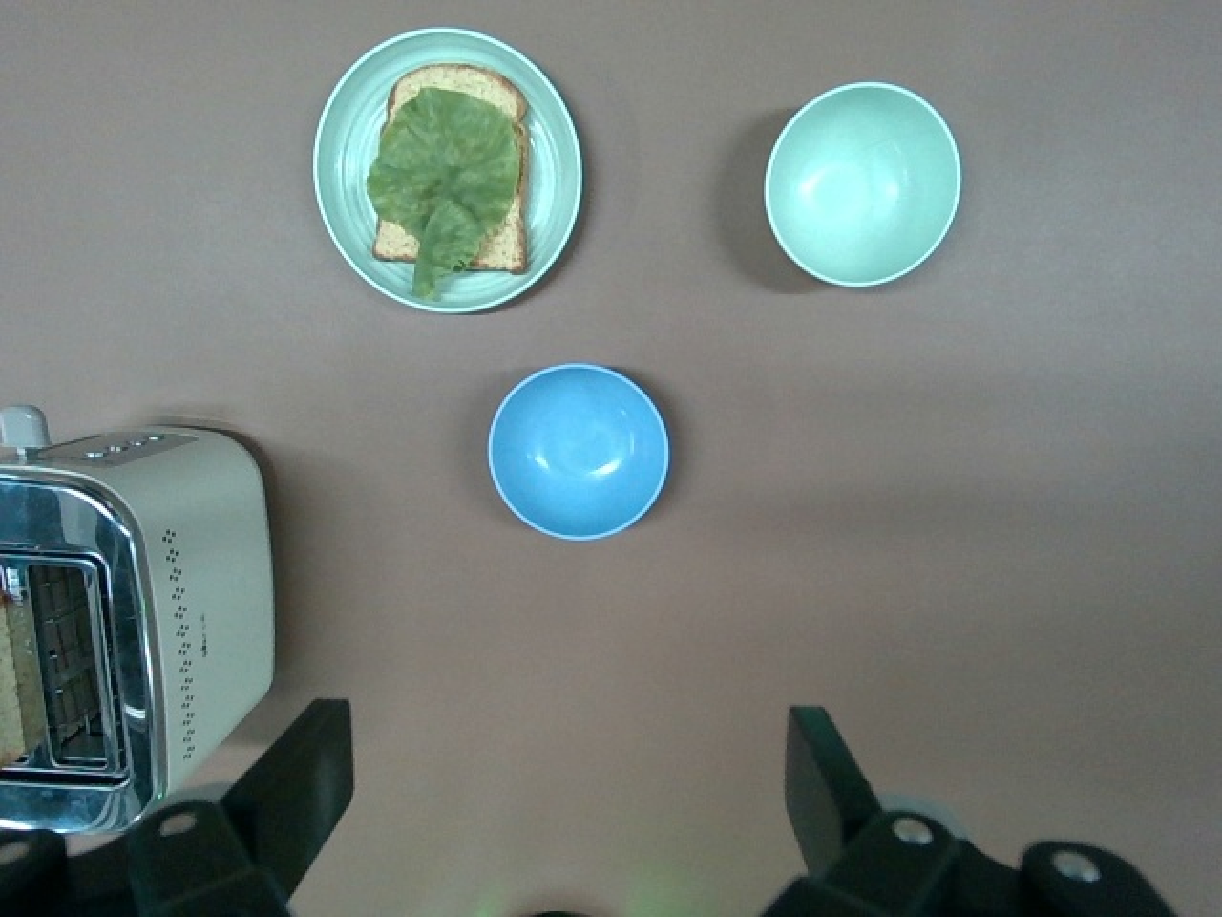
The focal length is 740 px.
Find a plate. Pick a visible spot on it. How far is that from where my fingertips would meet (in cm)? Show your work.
Where the fingertips would meet: pixel (570, 746), depth: about 16.4 cm
Plate: pixel (350, 125), depth: about 54.8 cm
Ahead = object depth - fingertip depth = 54.8 - 16.4 = 38.4 cm
Right of the fingertips: about -18.9 cm
Down from the fingertips: about -31.7 cm
Distance = sqrt(ahead^2 + right^2 + down^2) = sqrt(38.4^2 + (-18.9)^2 + (-31.7)^2) = 53.3 cm
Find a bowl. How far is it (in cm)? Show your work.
Position in the image: (863, 176)
Edge pixels: (862, 83), (862, 285)
Size in the image = 285 - 83 = 202 px
True size: about 13.7 cm
Depth = focal length * true size / size in the image = 740 * 13.7 / 202 = 50.2 cm
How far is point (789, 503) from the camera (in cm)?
61.3
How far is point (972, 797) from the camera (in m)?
0.662
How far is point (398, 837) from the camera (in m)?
0.691
